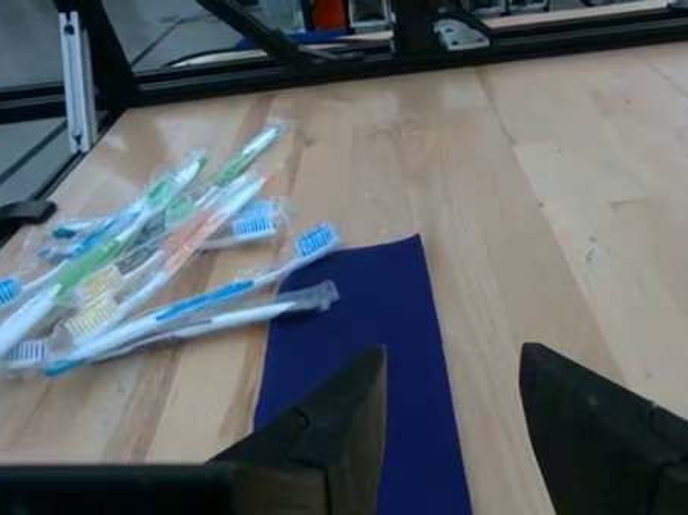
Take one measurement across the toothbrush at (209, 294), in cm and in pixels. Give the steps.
Physical span: about 17.9 cm
Edges: (51, 370), (336, 235)
Span in pixels = sqrt((336 - 51)^2 + (370 - 235)^2) = 315 px
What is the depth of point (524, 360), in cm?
10.3
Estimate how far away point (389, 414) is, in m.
0.238
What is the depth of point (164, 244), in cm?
34.3
